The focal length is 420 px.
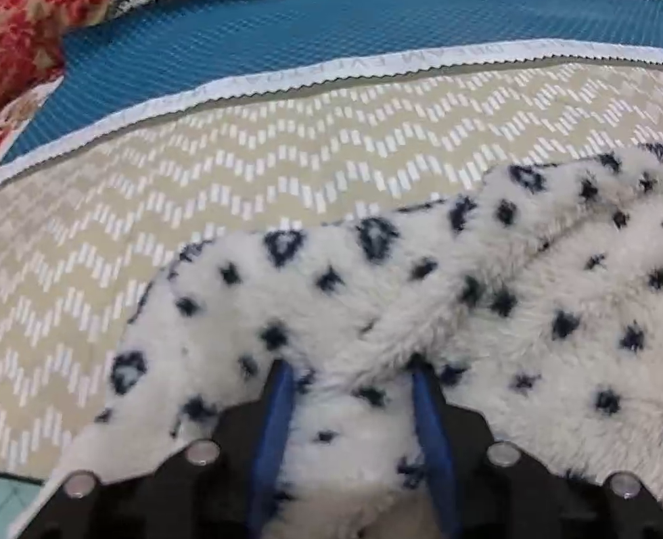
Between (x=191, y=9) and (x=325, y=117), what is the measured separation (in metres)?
0.399

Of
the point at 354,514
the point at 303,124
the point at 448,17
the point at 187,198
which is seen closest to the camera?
the point at 354,514

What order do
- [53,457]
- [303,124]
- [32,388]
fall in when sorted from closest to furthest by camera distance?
[53,457]
[32,388]
[303,124]

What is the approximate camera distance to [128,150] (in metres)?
0.271

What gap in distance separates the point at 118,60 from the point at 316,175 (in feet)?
1.338

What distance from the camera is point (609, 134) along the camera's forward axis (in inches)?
8.22

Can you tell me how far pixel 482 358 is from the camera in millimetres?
106

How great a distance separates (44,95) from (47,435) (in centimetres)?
52.6

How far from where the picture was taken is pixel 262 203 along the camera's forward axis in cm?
20.7

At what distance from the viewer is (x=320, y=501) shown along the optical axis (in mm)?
94

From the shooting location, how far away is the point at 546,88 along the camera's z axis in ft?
0.826

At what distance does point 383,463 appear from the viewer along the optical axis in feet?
0.318

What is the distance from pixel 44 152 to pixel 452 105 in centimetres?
36.6

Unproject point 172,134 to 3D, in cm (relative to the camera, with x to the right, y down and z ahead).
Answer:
(-11.4, -9.6, 27.0)

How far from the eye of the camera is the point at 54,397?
0.148 m

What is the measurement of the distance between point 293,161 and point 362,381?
154 mm

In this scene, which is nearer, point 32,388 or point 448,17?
point 32,388

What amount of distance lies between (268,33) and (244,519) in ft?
1.434

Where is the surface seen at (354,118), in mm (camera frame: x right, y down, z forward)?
(14, -95, 249)

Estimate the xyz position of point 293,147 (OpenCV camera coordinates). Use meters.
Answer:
(-0.022, -0.072, 0.238)

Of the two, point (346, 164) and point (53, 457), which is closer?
point (53, 457)

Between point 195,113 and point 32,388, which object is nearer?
point 32,388

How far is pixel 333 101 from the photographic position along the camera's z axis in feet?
0.880
